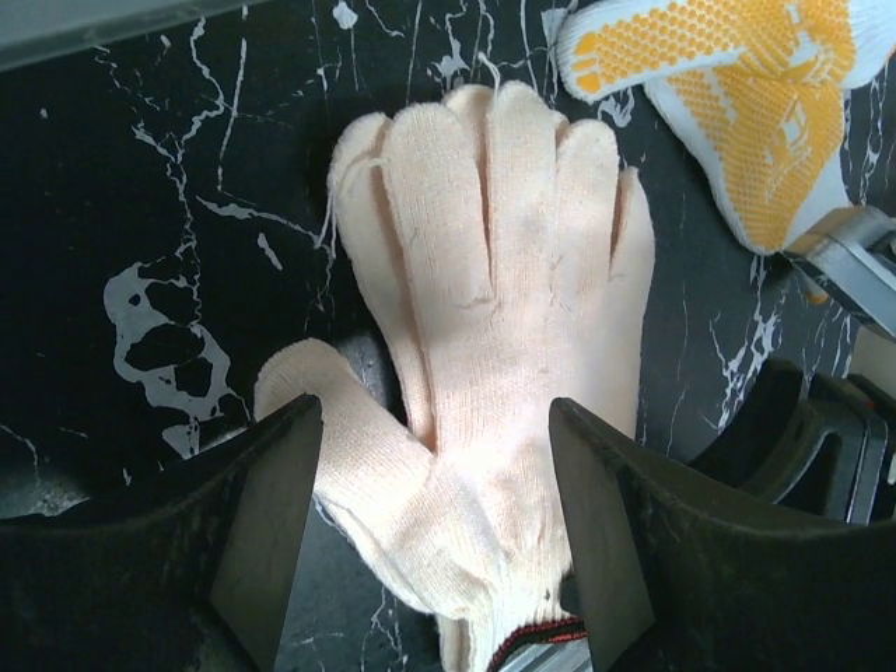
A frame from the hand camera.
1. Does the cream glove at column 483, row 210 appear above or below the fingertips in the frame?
above
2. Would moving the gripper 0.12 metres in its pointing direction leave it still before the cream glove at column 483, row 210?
nope
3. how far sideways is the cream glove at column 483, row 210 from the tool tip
0.015 metres to the right
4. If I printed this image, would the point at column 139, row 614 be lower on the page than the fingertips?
yep
